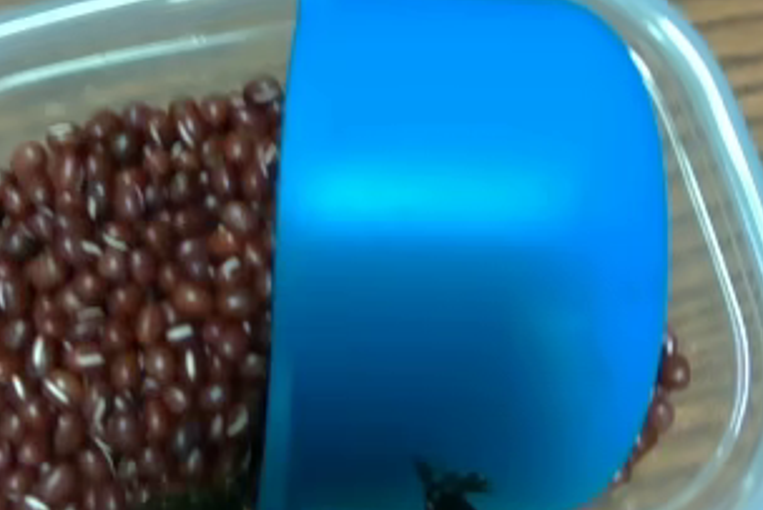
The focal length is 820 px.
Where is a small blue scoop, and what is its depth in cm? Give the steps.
Pixel: (473, 260)
Endpoints: (274, 320), (659, 351)
Apparent span = sqrt((659 - 274)^2 + (351 - 320)^2) = 386 px
Physical span ≈ 4.7 cm
Distance from the camera = focal length * physical span / apparent span = 820 * 4.7 / 386 = 10.0 cm
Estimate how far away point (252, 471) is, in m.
0.144
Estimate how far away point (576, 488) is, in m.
0.108
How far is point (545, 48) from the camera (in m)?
0.104
